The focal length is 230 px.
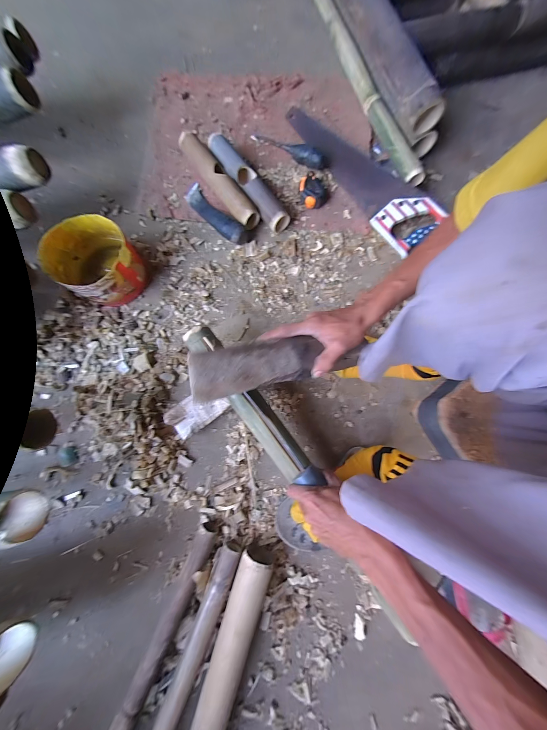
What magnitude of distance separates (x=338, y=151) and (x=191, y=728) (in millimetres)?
1148

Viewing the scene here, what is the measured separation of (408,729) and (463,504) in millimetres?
553

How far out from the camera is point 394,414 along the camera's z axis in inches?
19.90

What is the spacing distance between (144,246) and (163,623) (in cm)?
73.7

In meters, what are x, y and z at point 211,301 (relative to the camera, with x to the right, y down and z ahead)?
(-0.140, -0.145, 0.532)

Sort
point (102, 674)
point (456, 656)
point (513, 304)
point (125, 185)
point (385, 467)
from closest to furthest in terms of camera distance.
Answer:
point (513, 304) < point (456, 656) < point (385, 467) < point (102, 674) < point (125, 185)

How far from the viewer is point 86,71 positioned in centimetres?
68.4

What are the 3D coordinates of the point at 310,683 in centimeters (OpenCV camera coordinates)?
(6.5, 55.5, 40.8)

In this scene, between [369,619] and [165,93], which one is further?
[165,93]

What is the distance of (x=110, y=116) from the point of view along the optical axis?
64.9cm

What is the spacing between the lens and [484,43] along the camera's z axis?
54.5 cm

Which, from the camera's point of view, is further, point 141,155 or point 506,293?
point 141,155

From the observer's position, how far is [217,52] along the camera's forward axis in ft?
2.32

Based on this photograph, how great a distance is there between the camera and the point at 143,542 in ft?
1.44

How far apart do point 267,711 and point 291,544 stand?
30.3cm

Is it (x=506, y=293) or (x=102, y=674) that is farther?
(x=102, y=674)

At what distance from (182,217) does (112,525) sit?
68.1 centimetres

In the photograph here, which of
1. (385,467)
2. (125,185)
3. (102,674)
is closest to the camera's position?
(385,467)

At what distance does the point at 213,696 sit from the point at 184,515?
0.25 metres

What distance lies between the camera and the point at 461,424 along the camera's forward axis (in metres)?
0.40

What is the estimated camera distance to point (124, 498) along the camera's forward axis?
1.476ft

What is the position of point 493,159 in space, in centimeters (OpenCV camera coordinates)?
(54.9, -51.3, 58.4)

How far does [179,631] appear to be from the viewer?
40.4cm
